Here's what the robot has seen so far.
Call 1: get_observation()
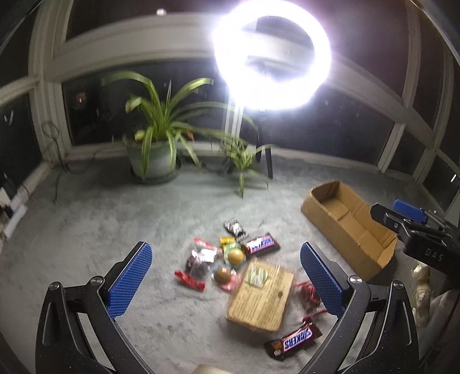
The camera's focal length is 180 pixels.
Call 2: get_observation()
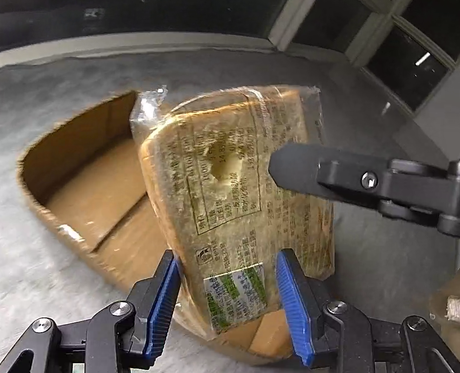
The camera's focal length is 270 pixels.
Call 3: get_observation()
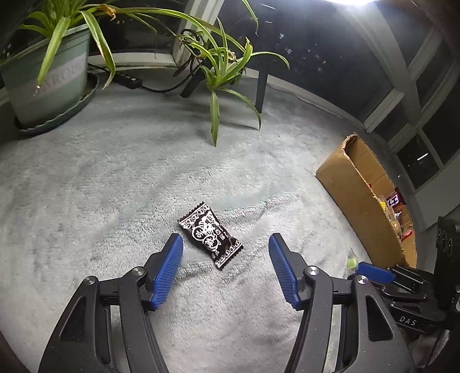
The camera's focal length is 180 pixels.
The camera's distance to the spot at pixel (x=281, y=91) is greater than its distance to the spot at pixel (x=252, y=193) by 8.2 in.
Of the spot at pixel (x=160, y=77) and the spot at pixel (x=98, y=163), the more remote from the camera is the spot at pixel (x=160, y=77).
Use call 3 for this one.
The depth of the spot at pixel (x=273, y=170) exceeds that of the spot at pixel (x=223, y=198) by 1.8 in.
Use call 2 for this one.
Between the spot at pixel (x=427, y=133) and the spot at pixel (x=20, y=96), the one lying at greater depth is the spot at pixel (x=427, y=133).
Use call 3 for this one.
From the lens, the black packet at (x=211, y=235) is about 5.1 in away.
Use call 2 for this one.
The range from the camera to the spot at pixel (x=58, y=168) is 8.8 in.
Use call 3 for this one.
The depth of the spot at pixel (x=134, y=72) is 8.9 in.
